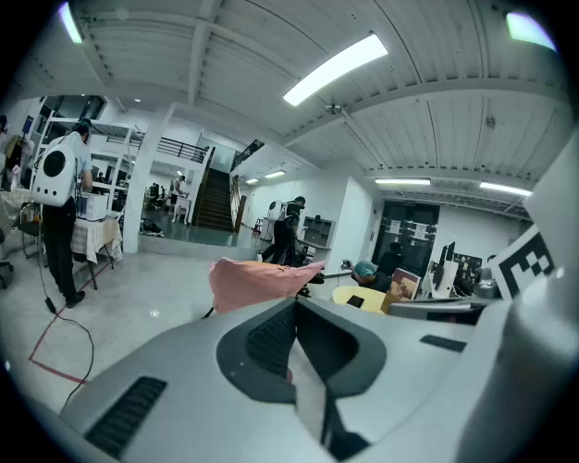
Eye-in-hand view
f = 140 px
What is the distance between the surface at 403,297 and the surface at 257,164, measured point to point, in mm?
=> About 5225 millimeters apart.
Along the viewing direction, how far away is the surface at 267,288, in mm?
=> Approximately 592 millimeters.
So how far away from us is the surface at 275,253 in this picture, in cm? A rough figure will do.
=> About 283 centimeters from the camera.
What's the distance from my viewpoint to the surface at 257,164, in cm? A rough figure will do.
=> About 467 centimeters from the camera.
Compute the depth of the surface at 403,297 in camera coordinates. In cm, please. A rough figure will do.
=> 51 centimeters, roughly.
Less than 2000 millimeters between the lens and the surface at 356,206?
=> No
